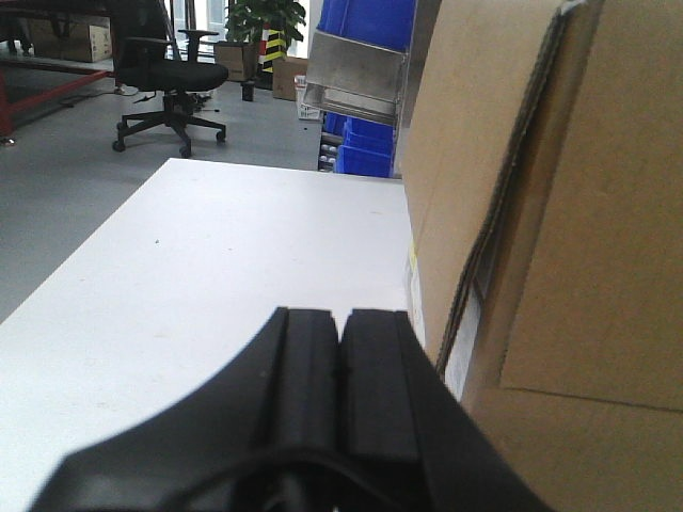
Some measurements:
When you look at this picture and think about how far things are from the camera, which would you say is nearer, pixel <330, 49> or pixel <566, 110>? pixel <566, 110>
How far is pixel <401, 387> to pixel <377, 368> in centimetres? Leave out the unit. 0.6
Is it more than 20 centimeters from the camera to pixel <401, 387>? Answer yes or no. No.
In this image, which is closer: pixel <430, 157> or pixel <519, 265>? pixel <519, 265>
